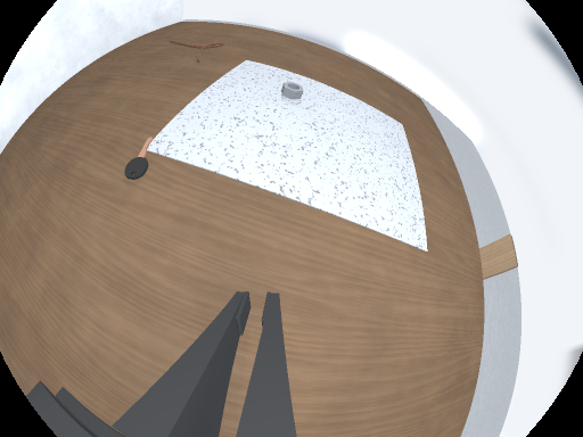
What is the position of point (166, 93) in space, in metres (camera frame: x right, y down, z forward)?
(-0.157, -0.157, 0.181)

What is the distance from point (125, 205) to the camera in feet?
0.39

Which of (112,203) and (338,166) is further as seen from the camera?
(338,166)

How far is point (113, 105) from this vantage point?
0.504 feet

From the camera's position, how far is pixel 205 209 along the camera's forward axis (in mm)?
137

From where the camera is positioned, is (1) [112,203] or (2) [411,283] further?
(2) [411,283]

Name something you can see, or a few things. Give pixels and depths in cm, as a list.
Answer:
- nut (292, 92): 21.9 cm
- key (138, 164): 13.0 cm

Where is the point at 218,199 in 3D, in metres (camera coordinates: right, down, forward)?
(-0.055, -0.014, 0.143)

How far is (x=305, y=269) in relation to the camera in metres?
0.14

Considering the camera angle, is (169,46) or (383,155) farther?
(169,46)

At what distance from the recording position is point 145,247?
11.2cm

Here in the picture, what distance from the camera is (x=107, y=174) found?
0.12m

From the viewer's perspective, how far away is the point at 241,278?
0.407 feet

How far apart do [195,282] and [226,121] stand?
15.6 centimetres

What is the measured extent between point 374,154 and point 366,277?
152 millimetres

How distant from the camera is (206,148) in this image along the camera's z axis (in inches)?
6.26

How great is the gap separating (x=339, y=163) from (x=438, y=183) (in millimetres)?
194

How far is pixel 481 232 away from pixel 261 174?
9.093 feet
